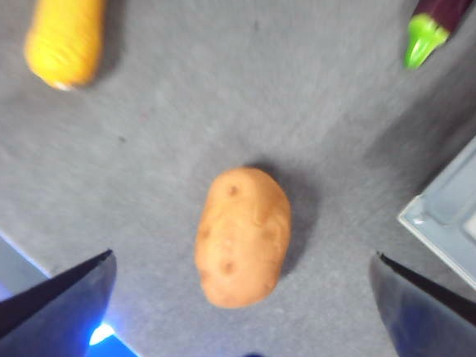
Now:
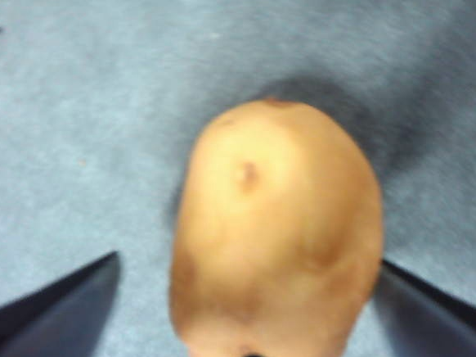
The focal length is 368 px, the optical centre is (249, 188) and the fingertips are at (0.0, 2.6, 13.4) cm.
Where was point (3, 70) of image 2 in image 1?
[122, 156]
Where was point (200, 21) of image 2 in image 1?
[215, 139]
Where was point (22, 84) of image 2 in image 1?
[129, 163]
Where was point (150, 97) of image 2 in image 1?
[190, 170]
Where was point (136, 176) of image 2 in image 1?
[178, 208]
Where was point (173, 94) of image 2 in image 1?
[201, 169]
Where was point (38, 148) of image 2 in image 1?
[129, 193]
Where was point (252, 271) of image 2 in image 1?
[232, 225]
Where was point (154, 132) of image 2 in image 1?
[189, 187]
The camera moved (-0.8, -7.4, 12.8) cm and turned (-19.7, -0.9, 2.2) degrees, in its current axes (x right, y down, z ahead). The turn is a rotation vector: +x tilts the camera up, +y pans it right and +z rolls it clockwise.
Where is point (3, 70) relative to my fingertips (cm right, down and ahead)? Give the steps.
Same point in image 1: (122, 156)
Lens distortion: small
Corrected for the turn = (122, 156) rotated by (19.7, 0.9, -2.2) degrees = (113, 25)
Parallax in x = 113 - 3 = 110 px
Pixels from centre = 113 - 249 = -136 px
Depth = (focal length × move right - pixels from centre × move ahead) / parallax = (368 × (-0.8) - (-136) × 12.8) / 110 = (-294.4 - (-1740.8)) / 110 = 1446.4 / 110 = 13.1 cm
Right of the camera = (x - centre x) × depth / focal length = (3 - 249) × 13.1 / 368 = -8.8 cm
Down from the camera = (y - centre y) × depth / focal length = (70 - 188) × 13.1 / 368 = -4.2 cm
Offset = (right, down, depth) - fingertips = (-8.8, -4.2, 13.1) - (0.0, 2.6, 13.4) = (-8.8, -6.8, -0.3) cm
Between the fingers? no
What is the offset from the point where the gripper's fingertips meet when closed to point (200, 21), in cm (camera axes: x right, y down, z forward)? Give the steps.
Same point in image 1: (215, 139)
Lens distortion: small, but the point shifts too little to triangulate reliably
Estimated depth ≈ 12.4 cm
Right of the camera = (x - centre x) × depth / focal length = (200 - 249) × 12.4 / 368 = -1.7 cm
Down from the camera = (y - centre y) × depth / focal length = (21 - 188) × 12.4 / 368 = -5.6 cm
Offset = (right, down, depth) - fingertips = (-1.7, -5.6, 12.4) - (0.0, 2.6, 13.4) = (-1.7, -8.2, -1.0) cm
Between the fingers? no
